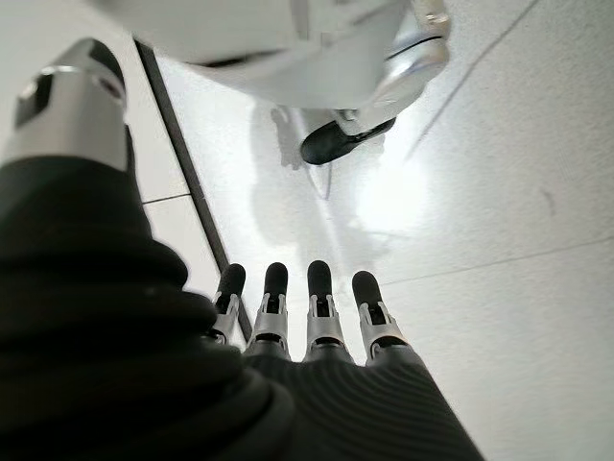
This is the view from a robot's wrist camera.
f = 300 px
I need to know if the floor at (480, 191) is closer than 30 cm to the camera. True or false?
False.
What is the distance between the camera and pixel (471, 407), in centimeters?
60.7
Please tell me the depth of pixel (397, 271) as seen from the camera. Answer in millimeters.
588
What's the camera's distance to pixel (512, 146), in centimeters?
51.5
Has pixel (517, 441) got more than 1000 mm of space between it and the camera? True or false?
False.
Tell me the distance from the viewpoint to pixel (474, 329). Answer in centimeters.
58.1
